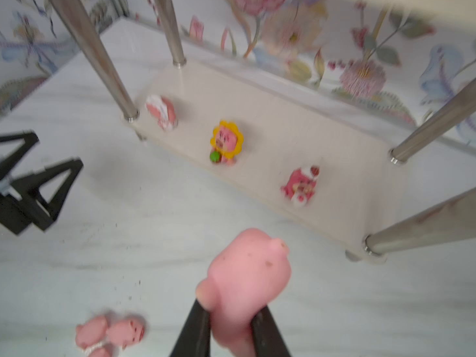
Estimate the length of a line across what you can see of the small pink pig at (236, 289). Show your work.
True span ≈ 2.4 cm
Edge pixels: (207, 277), (268, 302)
Apparent span = √((268 - 207)² + (302 - 277)²) = 66 px
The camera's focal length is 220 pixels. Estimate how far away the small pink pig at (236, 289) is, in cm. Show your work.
Distance = focal length × true span / apparent span = 220 × 2.4 / 66 = 8.0 cm
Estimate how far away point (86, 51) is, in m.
0.297
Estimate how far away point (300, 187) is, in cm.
30.8
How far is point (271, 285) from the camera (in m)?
0.080
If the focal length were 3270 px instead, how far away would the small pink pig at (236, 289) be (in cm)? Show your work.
Distance = focal length × true span / apparent span = 3270 × 2.4 / 66 = 118.9 cm
